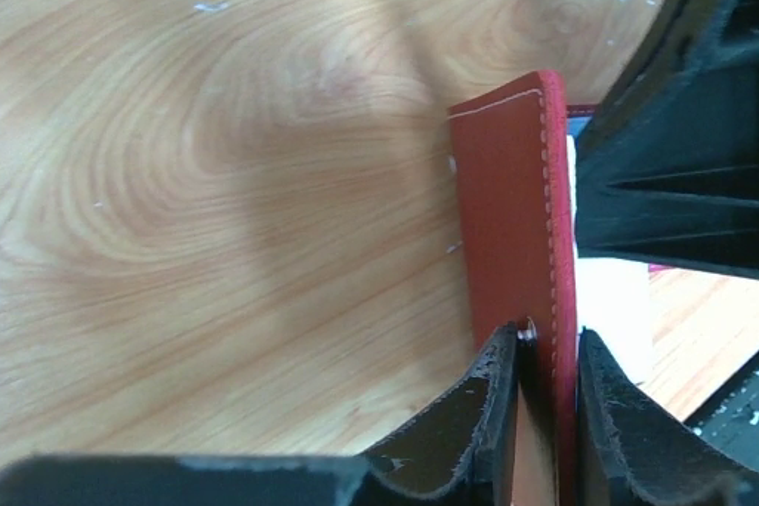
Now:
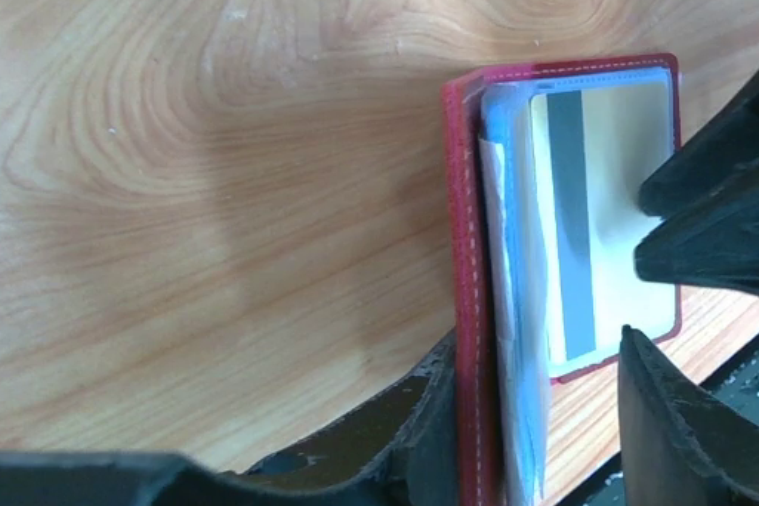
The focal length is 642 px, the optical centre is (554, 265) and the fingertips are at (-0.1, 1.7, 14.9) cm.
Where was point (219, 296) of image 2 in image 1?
[207, 355]
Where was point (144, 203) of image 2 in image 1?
[131, 271]
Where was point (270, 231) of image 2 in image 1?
[254, 289]
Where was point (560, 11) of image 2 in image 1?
[524, 64]
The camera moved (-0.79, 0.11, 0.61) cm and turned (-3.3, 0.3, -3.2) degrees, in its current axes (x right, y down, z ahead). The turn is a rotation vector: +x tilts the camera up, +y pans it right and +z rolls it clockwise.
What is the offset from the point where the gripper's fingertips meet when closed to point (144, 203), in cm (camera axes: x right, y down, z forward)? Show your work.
Same point in image 1: (131, 271)
Lens distortion: small
Corrected for the turn = (131, 271) rotated by (3.3, -0.3, 3.2) degrees = (127, 210)
Parallax in x = 127 - 144 = -17 px
Pixels from centre = 127 - 554 = -427 px
Depth = (focal length * move right - pixels from centre * move ahead) / parallax = (642 * (-0.79) - (-427) * 0.61) / (-17) = (-507.18 - (-260.47)) / (-17) = -246.71 / (-17) = 14.5 cm
Right of the camera = (x - centre x) * depth / focal length = (144 - 554) * 14.5 / 642 = -9.3 cm
Down from the camera = (y - centre y) * depth / focal length = (203 - 265) * 14.5 / 642 = -1.4 cm
Offset = (right, down, depth) - fingertips = (-9.3, -1.4, 14.5) - (-0.1, 1.7, 14.9) = (-9.2, -3.1, -0.4) cm
Between the fingers? no
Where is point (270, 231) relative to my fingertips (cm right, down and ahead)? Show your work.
Same point in image 1: (254, 289)
Lens distortion: small
Corrected for the turn = (254, 289) rotated by (3.3, -0.3, 3.2) degrees = (250, 235)
Parallax in x = 250 - 270 = -20 px
Pixels from centre = 250 - 554 = -304 px
Depth = (focal length * move right - pixels from centre * move ahead) / parallax = (642 * (-0.79) - (-304) * 0.61) / (-20) = (-507.18 - (-185.44)) / (-20) = -321.74 / (-20) = 16.1 cm
Right of the camera = (x - centre x) * depth / focal length = (270 - 554) * 16.1 / 642 = -7.1 cm
Down from the camera = (y - centre y) * depth / focal length = (231 - 265) * 16.1 / 642 = -0.9 cm
Offset = (right, down, depth) - fingertips = (-7.1, -0.9, 16.1) - (-0.1, 1.7, 14.9) = (-7.0, -2.6, 1.2) cm
Between the fingers? no
